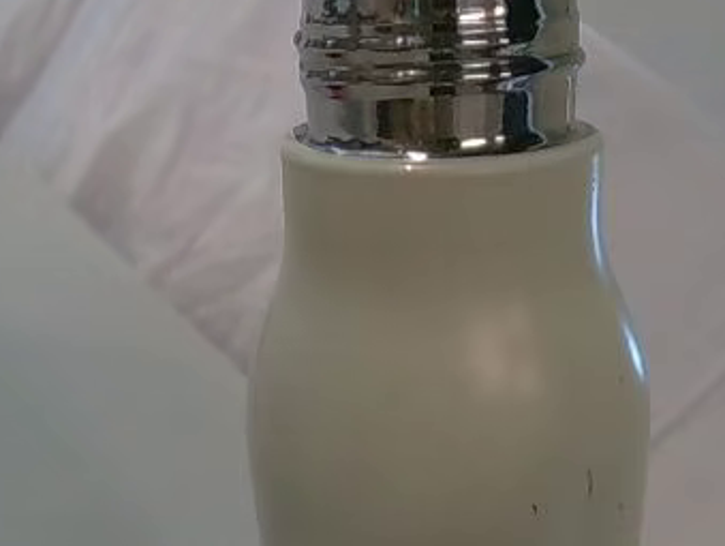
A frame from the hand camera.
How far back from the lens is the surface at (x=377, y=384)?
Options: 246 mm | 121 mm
121 mm
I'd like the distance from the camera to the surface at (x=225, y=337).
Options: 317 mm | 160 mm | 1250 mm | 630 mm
630 mm
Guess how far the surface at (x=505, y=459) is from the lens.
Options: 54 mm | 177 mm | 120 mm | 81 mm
120 mm
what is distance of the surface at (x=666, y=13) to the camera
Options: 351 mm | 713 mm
713 mm
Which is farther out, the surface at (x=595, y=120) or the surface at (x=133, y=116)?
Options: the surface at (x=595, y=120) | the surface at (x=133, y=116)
the surface at (x=133, y=116)
